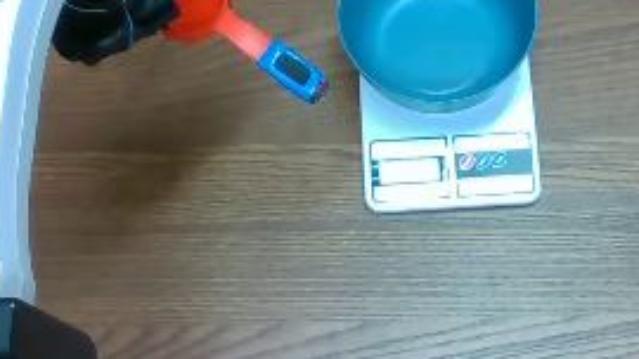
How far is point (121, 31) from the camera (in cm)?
68.0
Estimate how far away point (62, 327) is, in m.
0.485
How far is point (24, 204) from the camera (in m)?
0.491
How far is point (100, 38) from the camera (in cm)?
67.4
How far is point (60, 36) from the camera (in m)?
0.676
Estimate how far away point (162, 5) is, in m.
0.695
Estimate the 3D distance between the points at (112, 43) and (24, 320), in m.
0.284
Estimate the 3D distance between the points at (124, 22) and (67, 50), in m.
0.040
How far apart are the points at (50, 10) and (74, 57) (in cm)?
16.6
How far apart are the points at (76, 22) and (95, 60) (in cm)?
2.7
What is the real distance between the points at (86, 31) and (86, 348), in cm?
23.8
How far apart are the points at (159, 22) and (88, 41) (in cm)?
4.8
